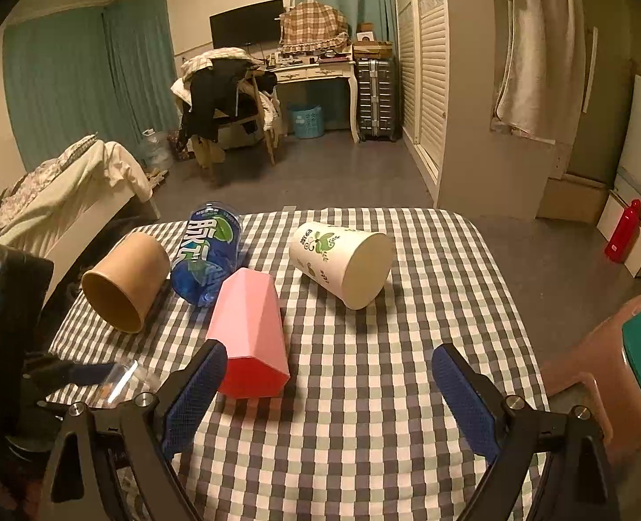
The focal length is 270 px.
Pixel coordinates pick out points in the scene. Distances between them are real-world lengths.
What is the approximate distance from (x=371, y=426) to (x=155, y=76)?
3679mm

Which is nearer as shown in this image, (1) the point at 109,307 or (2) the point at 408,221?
(1) the point at 109,307

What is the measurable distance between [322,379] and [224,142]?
247.4 centimetres

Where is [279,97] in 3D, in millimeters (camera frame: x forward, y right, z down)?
(2298, -406, -1584)

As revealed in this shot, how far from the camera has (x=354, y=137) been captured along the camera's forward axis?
2.14 meters

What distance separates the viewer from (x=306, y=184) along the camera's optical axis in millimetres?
1640

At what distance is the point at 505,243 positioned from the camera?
1063 millimetres

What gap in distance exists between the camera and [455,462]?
13.5cm

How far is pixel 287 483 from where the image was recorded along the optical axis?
14.1 cm

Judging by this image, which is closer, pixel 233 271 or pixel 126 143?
pixel 233 271

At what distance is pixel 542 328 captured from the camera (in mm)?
725

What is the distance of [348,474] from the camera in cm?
14.3

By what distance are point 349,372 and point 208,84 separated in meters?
1.62

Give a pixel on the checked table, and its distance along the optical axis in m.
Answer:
(374, 413), 0.177 m

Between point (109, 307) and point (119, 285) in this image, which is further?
point (109, 307)

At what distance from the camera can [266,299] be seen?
8.35 inches

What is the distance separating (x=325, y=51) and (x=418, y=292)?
7.806 ft

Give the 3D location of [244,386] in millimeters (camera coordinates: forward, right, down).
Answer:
(179, -56, 92)
